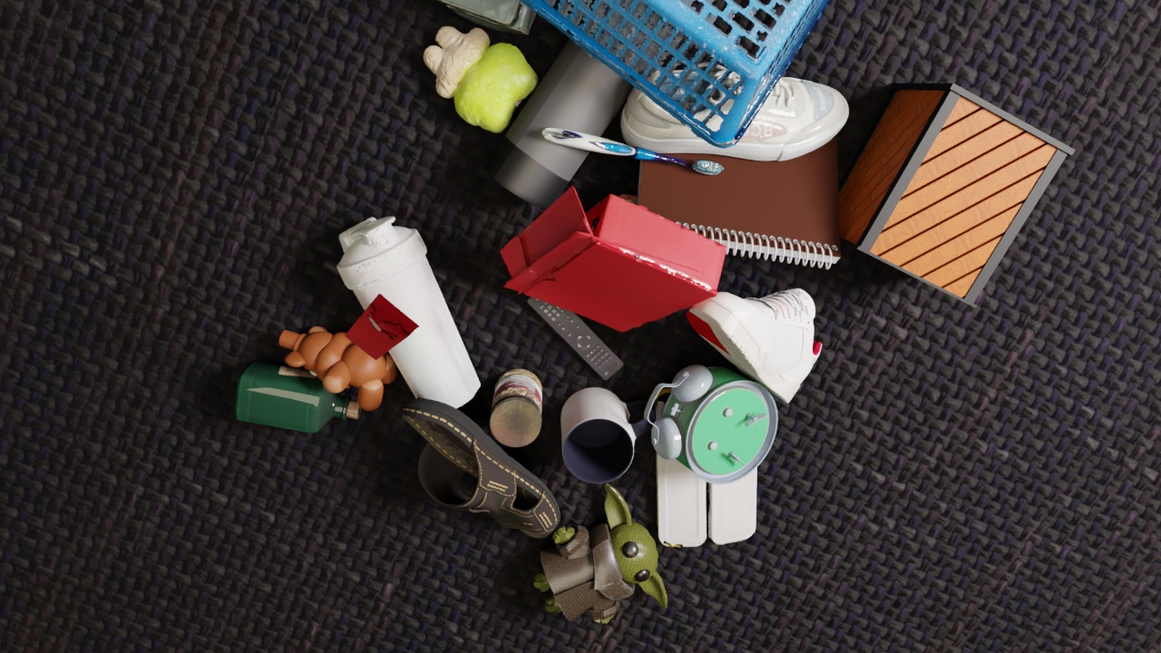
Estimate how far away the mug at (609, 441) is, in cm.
95.3
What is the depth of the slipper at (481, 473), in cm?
92.9
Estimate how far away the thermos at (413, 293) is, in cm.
91.3
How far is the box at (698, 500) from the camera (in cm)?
101.3
